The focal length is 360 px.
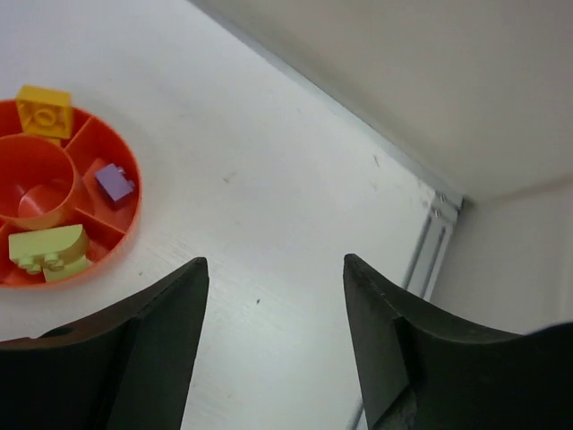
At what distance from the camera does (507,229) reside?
48.8 cm

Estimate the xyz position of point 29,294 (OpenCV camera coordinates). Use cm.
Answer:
(-23.7, 7.0, 32.1)

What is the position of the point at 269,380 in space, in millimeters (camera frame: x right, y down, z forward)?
(-20, 175, 379)

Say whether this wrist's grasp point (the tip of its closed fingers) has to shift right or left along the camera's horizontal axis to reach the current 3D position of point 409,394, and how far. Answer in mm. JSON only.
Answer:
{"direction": "right", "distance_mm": 29}

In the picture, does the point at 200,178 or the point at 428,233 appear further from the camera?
the point at 428,233

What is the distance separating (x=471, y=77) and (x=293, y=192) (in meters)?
0.247

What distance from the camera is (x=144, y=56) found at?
421 mm

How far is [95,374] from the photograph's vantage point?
0.063 meters

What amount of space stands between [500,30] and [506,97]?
0.272 ft

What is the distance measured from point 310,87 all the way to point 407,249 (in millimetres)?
266

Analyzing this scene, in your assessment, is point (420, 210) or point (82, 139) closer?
point (82, 139)

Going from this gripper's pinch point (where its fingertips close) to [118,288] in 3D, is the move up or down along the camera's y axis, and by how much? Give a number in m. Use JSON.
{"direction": "down", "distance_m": 0.051}

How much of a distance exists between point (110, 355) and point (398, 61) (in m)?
0.458

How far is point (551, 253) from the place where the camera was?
0.407 metres

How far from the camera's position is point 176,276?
0.117 m

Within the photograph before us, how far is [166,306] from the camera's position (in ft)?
0.322

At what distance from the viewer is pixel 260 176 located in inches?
17.16

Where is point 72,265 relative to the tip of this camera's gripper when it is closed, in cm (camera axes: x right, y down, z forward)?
(-16.3, 1.8, 12.5)

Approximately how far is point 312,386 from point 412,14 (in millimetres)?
423

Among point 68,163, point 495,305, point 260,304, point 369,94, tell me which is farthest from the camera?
point 369,94

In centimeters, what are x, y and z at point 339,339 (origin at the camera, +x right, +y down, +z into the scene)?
(6.1, 14.5, 42.1)

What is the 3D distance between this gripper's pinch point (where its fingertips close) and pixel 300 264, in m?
0.280

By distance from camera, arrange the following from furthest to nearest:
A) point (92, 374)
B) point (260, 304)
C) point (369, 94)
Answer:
point (369, 94) > point (260, 304) > point (92, 374)

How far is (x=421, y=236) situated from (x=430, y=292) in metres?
0.080

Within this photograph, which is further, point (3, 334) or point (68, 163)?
point (3, 334)

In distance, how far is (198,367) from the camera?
0.356 m

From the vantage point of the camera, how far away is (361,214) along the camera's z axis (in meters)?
0.477
